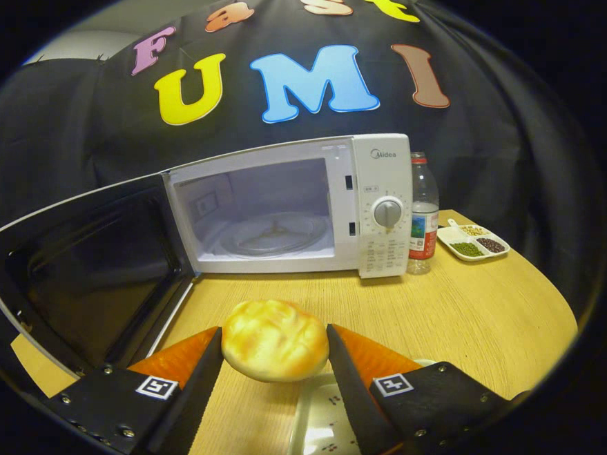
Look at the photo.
Compute the depth of the white microwave @ column 377, row 204 in camera coordinates. Answer in centimetres. Return JSON. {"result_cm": 29}
How far is the round golden bun @ column 273, row 340 from where the picture was taken (centimetres)? Return JSON. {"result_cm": 11}
Length of the straight line joining the white microwave @ column 377, row 204 and the round golden bun @ column 273, row 340 (centimetres)? Return JSON. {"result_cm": 24}
